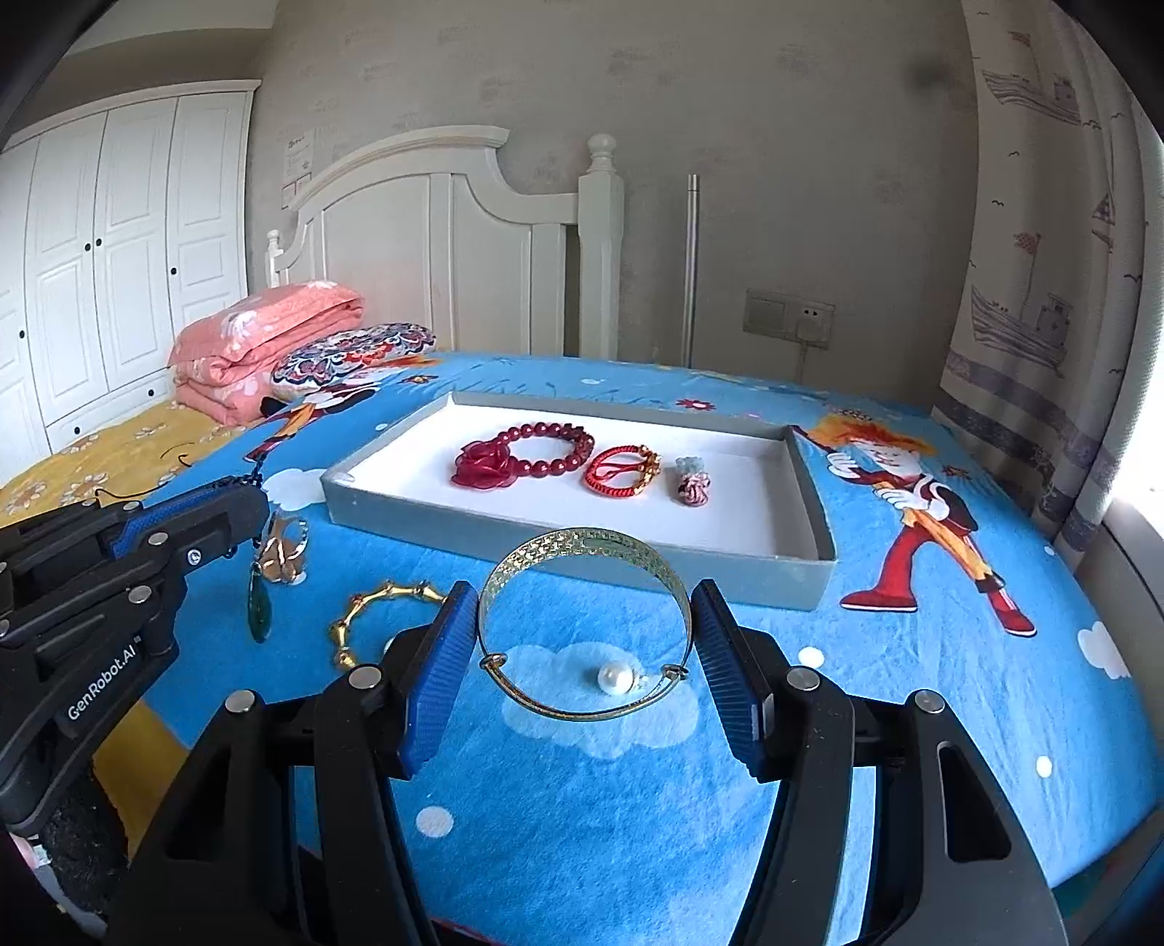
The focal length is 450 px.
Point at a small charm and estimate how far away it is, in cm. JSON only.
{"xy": [692, 477], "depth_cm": 28.1}
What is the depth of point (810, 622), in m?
0.192
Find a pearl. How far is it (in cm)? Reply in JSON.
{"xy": [616, 678], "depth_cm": 16.0}
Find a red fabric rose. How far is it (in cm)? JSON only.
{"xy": [487, 464], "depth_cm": 29.0}
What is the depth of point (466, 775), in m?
0.129
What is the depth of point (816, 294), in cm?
71.7
